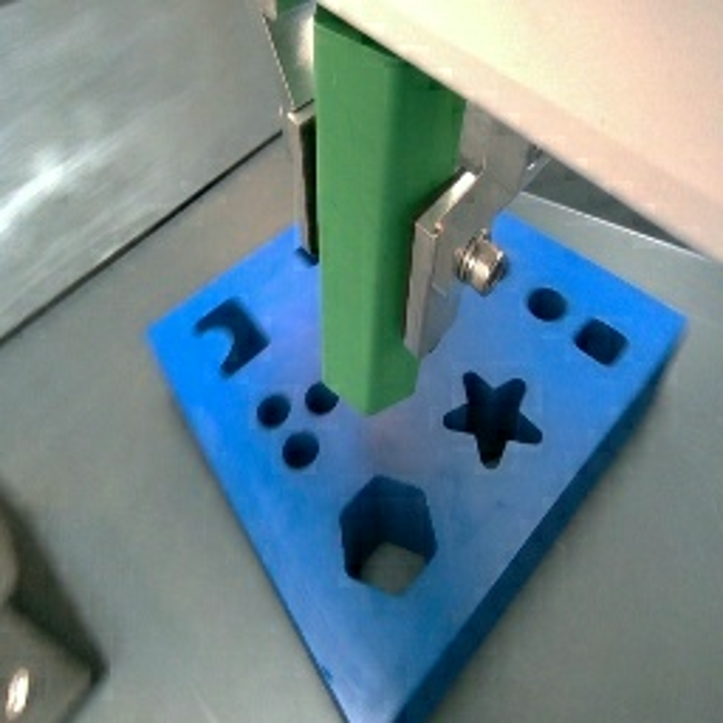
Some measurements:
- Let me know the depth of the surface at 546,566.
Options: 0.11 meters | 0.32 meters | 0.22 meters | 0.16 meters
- 0.22 meters
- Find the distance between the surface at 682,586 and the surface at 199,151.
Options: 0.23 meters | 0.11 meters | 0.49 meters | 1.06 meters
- 0.49 meters
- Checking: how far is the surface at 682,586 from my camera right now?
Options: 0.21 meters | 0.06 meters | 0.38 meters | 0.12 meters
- 0.21 meters
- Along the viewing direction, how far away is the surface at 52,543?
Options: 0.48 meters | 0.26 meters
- 0.26 meters
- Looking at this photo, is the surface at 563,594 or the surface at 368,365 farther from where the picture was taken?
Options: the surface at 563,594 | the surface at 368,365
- the surface at 563,594
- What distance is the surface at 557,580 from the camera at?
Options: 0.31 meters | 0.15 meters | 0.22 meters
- 0.22 meters
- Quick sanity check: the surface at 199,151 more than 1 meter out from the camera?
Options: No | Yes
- No
